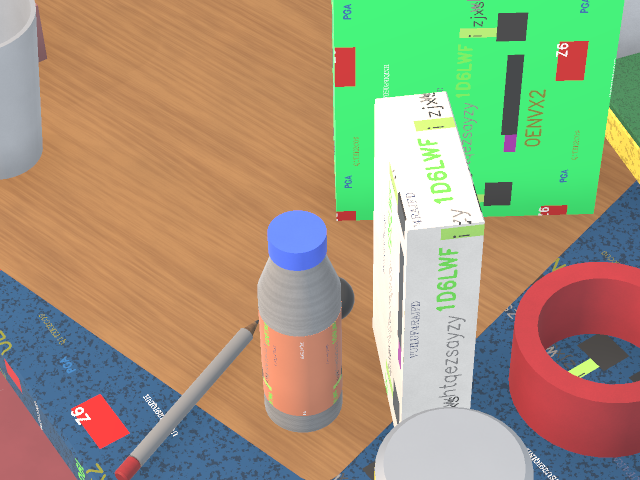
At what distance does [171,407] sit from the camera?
933 millimetres

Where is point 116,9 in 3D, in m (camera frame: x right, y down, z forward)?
(-0.145, -0.164, 1.189)

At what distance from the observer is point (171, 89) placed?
112.8 cm

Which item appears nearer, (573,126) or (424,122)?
(424,122)

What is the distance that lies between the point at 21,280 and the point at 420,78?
0.27 metres

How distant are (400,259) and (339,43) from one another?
0.551ft

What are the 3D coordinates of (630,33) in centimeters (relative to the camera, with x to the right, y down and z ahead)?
(20.6, -13.7, 111.0)

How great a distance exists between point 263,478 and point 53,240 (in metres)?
0.22

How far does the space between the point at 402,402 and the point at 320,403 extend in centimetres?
5.4

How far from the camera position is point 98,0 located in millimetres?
1196

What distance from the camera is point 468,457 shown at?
780 millimetres

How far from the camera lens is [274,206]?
1.05m

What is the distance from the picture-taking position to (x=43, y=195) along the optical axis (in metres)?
1.06

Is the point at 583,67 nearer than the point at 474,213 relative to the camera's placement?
No

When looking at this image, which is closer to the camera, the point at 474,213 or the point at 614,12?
the point at 474,213

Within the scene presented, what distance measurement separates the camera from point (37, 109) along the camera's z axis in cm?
105.3

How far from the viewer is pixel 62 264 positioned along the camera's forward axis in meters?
1.02
